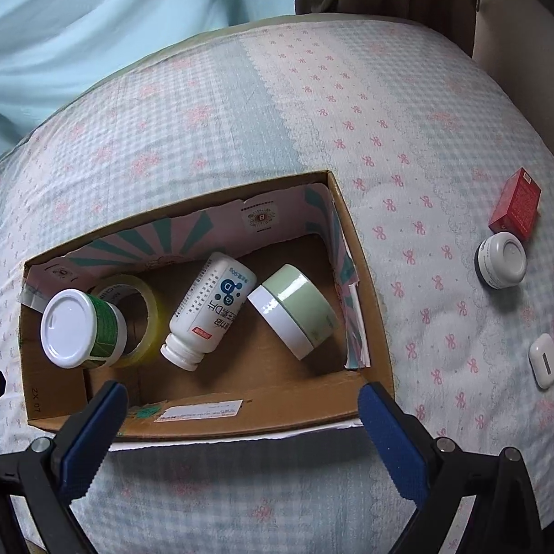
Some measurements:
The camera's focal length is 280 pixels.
width across the white bottle at pixel 223,283 (cm): 5
the white bottle at pixel 223,283 actual length (cm): 10
